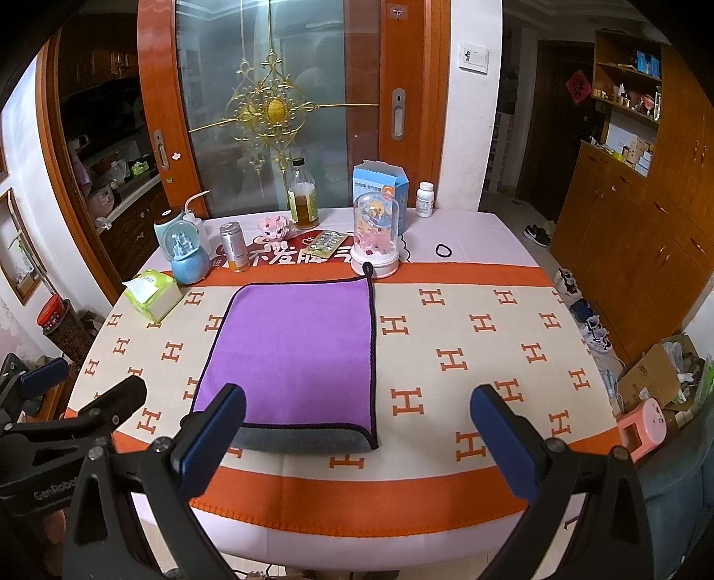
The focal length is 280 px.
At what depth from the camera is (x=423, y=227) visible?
73.5 centimetres

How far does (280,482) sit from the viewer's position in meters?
0.299

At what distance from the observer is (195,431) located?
76 mm

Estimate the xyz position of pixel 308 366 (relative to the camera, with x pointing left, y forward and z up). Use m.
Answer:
(0.081, 0.427, -0.095)

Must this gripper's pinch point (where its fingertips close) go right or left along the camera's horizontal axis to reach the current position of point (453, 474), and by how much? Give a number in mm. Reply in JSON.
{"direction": "right", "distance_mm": 127}

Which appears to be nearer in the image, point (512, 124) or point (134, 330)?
point (134, 330)

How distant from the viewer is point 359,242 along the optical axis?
551mm

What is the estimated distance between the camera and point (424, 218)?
77.1 cm

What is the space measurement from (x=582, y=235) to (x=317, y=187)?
6.327ft

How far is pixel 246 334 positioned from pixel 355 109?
2.218 ft

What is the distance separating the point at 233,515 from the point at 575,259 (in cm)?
238.0

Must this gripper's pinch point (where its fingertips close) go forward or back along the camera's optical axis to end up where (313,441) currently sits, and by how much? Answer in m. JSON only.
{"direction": "forward", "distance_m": 0.204}

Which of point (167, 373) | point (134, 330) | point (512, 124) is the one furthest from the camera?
point (512, 124)

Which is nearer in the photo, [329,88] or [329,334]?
[329,334]

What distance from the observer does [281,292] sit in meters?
0.544

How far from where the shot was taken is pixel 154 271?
0.515m

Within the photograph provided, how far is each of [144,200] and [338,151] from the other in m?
1.470

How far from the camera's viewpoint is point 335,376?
1.360ft

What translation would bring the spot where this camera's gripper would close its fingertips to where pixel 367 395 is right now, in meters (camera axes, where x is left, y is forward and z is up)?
(-0.012, 0.264, -0.095)

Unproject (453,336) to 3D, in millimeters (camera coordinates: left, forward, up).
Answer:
(-170, 470, -54)

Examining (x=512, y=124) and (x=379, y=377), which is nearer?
(x=379, y=377)

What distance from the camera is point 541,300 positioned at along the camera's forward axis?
0.531m

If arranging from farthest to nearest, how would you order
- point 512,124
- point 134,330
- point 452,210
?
point 512,124 > point 452,210 > point 134,330

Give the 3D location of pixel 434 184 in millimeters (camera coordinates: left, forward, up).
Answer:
(-239, 777, 383)

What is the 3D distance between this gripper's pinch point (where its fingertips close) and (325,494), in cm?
26.5

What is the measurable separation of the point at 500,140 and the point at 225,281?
329.4 cm

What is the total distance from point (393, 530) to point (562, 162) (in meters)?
3.128
